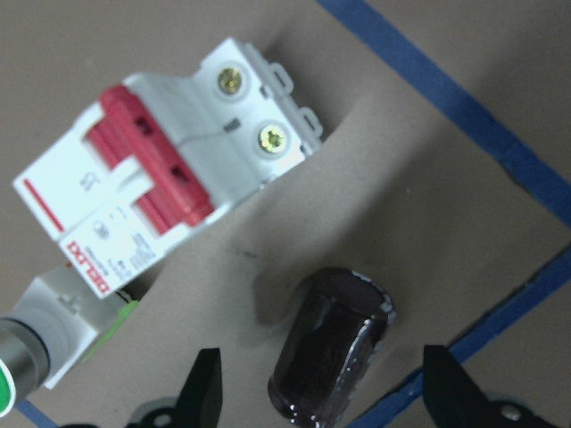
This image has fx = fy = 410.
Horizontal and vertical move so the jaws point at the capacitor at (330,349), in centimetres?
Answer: right by 0.1, then up by 1.7
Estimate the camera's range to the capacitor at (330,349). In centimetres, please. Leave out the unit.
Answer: 13.4
